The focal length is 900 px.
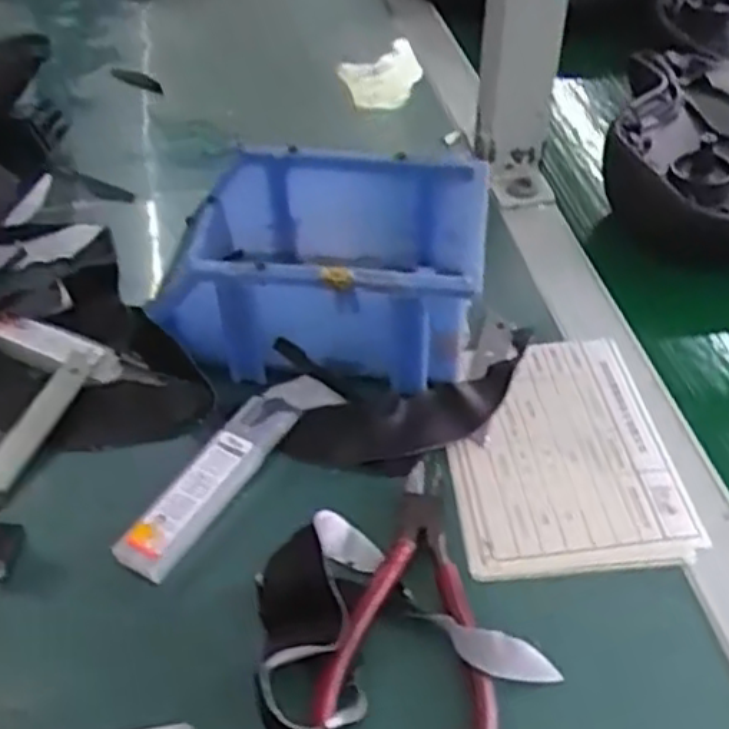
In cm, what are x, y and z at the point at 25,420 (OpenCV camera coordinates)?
(-18.0, 3.0, 48.1)

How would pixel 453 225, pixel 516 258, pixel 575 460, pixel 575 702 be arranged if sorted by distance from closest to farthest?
pixel 575 702 < pixel 575 460 < pixel 453 225 < pixel 516 258

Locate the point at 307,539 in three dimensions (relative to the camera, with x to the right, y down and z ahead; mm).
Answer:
(-25, 75, 386)

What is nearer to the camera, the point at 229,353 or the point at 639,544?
the point at 639,544

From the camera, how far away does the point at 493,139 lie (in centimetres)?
64.9

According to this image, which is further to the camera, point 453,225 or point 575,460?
point 453,225

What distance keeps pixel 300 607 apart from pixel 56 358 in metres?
0.218

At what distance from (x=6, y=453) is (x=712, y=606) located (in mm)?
353

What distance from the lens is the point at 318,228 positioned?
0.557 metres

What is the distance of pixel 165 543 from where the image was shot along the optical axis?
0.406 m

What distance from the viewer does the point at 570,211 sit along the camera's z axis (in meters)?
0.683

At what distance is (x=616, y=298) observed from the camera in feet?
2.237

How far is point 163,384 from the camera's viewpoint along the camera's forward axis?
1.603 ft

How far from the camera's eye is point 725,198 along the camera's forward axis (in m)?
0.584

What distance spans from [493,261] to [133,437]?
0.875 ft

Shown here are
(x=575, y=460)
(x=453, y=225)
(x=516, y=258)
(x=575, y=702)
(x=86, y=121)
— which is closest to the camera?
(x=575, y=702)

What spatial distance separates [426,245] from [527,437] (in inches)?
6.04

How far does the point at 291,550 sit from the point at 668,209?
1.123 feet

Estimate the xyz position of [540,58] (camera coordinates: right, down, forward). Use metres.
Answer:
(0.114, -0.199, 0.591)

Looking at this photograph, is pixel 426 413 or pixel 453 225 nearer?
pixel 426 413

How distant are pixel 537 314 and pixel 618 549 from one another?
0.797ft

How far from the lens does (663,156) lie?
2.030 feet

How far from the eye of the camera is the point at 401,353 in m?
0.472
